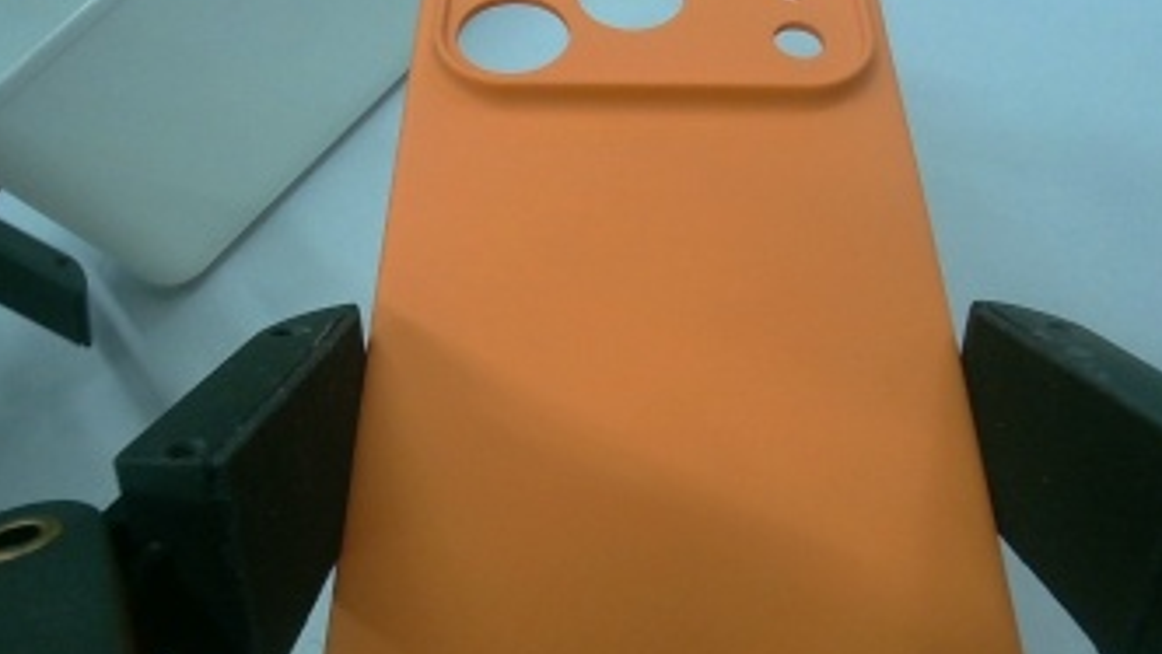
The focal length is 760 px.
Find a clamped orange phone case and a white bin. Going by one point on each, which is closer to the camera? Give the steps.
Clamped orange phone case: at (673, 582), depth ≈ 7.9 cm
White bin: at (152, 75), depth ≈ 25.9 cm
Depths: 7.9 < 25.9
Answer: clamped orange phone case
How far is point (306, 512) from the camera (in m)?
0.075
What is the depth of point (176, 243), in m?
0.293
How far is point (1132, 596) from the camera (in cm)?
6.8
